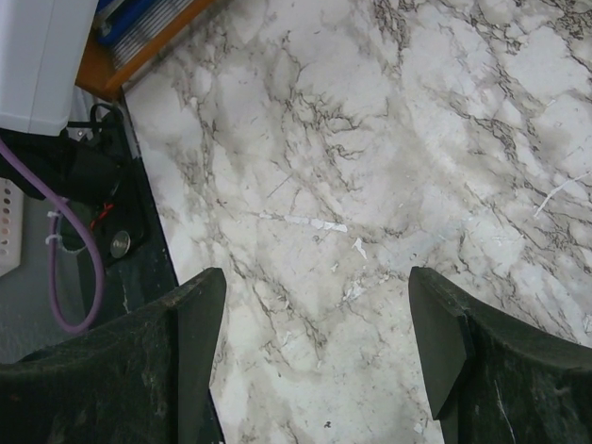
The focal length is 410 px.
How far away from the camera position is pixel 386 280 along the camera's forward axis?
29.3cm

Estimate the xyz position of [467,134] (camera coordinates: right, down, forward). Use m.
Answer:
(0.125, -0.064, 0.288)

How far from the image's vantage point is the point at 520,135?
0.267 meters

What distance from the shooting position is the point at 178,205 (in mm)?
434

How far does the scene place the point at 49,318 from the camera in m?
0.499

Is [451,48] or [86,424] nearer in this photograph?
[86,424]

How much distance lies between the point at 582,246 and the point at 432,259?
3.64 inches

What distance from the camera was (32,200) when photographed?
59.0 centimetres

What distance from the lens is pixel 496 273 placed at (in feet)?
0.832

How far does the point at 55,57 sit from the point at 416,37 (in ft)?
0.946

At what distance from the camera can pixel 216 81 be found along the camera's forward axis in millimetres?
455

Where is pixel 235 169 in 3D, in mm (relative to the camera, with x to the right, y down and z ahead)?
(-58, -51, 404)

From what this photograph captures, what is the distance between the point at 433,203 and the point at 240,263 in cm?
17.6

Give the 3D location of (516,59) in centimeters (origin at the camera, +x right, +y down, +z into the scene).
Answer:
(16.0, -11.8, 28.2)

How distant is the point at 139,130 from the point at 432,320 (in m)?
0.472

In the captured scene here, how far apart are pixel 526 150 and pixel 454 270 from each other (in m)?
0.095

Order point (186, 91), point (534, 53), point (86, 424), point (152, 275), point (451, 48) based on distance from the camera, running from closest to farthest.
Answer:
point (86, 424) → point (534, 53) → point (451, 48) → point (152, 275) → point (186, 91)

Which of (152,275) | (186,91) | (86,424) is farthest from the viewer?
(186,91)

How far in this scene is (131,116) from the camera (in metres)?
0.524

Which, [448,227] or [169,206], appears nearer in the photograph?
[448,227]

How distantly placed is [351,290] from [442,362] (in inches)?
7.94

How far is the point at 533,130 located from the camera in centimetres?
26.3
